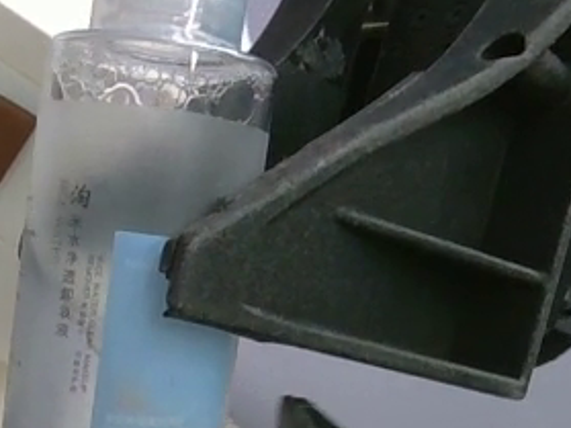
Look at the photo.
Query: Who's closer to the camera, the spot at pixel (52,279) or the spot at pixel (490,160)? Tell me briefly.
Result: Should be the spot at pixel (52,279).
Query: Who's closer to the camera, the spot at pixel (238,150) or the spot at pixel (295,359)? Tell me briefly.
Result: Should be the spot at pixel (238,150).
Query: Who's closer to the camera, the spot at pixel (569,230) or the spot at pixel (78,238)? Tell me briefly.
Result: Should be the spot at pixel (78,238).
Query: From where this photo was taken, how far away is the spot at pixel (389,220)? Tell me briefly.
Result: 153 millimetres from the camera.
